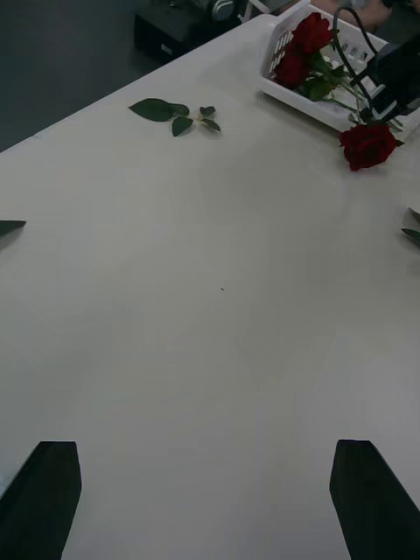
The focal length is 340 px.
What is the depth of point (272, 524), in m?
0.304
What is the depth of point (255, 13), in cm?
125.8
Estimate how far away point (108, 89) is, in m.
1.911
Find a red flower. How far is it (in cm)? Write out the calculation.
Position in the image: (368, 144)
Endpoints: (362, 125), (376, 165)
Span in pixels = √((376 − 362)² + (165 − 125)²) = 42 px
Physical span ≈ 7.6 cm
Depth = focal length × physical span / span in pixels = 340 × 7.6 / 42 = 61.5 cm
